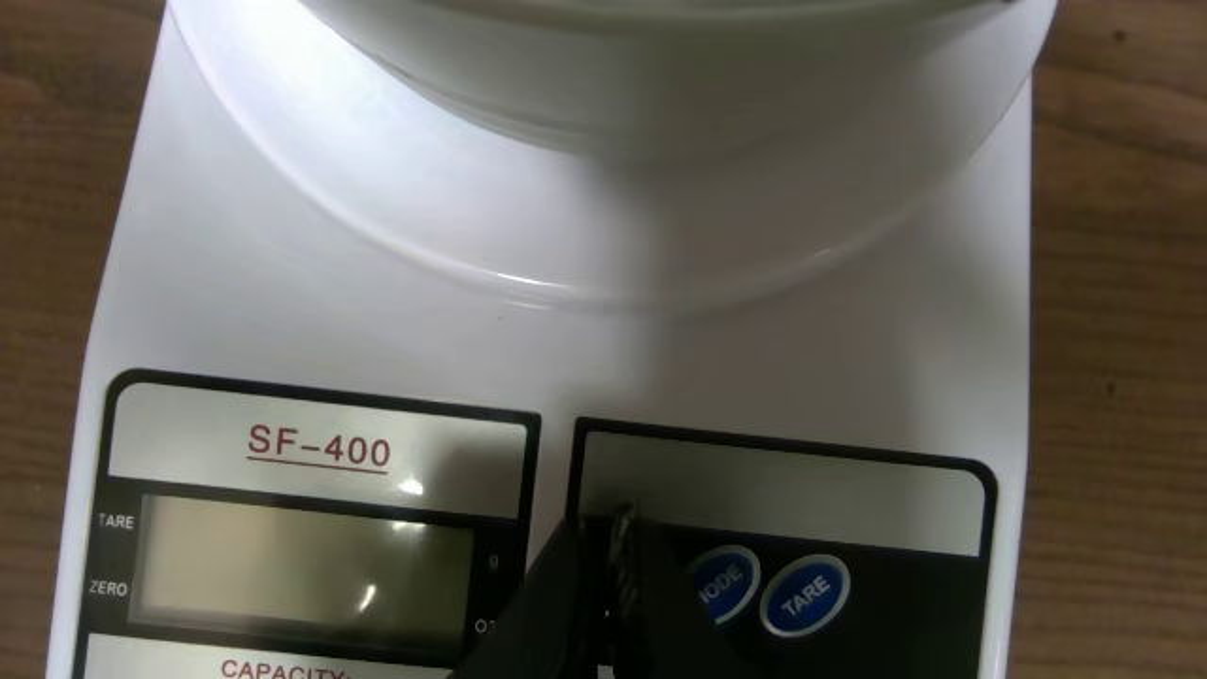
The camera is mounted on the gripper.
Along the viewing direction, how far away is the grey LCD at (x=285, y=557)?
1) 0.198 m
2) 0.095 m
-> 2
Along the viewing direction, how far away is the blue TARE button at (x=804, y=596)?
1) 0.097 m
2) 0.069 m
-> 1
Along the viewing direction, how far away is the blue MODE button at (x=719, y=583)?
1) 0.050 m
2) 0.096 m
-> 2
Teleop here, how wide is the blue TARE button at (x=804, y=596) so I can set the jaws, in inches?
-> 0.5 in
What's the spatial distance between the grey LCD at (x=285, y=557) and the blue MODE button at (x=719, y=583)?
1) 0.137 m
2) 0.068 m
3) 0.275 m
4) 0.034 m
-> 2
